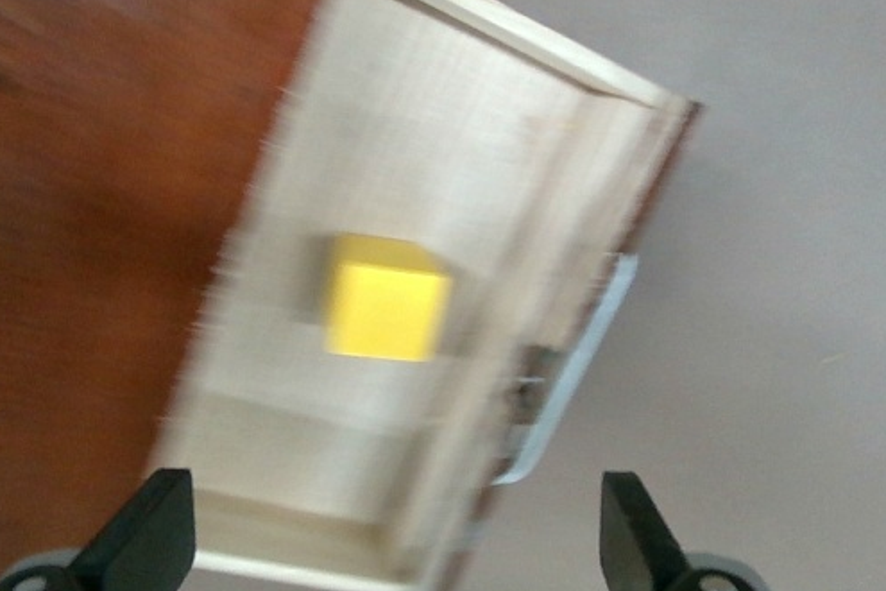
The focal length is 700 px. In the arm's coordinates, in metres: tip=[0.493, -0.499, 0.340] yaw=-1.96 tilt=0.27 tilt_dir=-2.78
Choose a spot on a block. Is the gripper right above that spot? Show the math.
Block: pixel (389, 305)
Going straight down, the gripper lands at: (348, 270)
Gap right in the picture ≈ 0.019 m
Gap up in the picture ≈ -0.020 m
Picture right, in the arm's axes = (cos(yaw), sin(yaw)) = (cos(-1.96), sin(-1.96)) = (-0.379, -0.925)
Picture up, in the arm's axes = (-sin(yaw), cos(yaw)) = (0.925, -0.379)
Move = gap right × picture right + gap up × picture up = 0.019 × (-0.379, -0.925) + (-0.020) × (0.925, -0.379) = (-0.026, -0.010) m
Target = tip + move = (0.493, -0.499) + (-0.026, -0.010) = (0.467, -0.509) m
Length of the move = √((-0.026)² + (-0.010)²) = 0.028 m
Lined up (within 0.02 m)? 0.028 ≥ 0.02, so no
